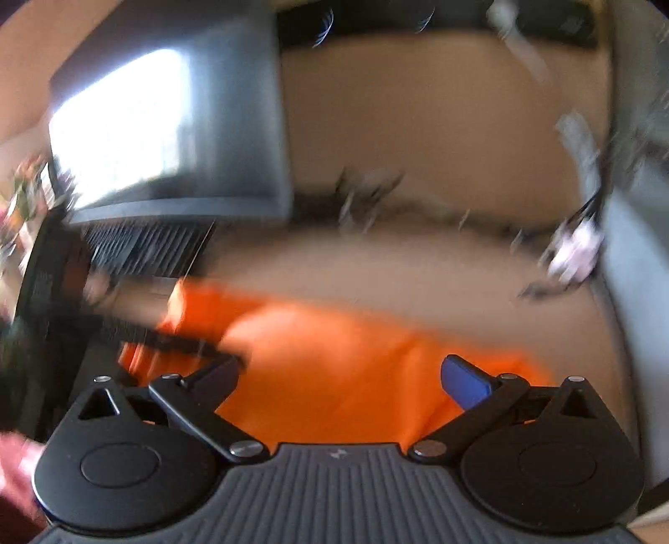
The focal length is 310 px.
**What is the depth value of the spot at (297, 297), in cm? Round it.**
Roughly 41 centimetres

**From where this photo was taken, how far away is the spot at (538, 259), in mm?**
Roughly 388 millimetres

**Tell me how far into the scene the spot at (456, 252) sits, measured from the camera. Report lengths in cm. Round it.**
Roughly 43 centimetres

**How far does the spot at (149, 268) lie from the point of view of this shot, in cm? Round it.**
Roughly 42 centimetres

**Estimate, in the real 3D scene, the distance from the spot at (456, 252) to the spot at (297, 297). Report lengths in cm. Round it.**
Roughly 23 centimetres

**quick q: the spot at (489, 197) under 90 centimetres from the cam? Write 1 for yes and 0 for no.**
1

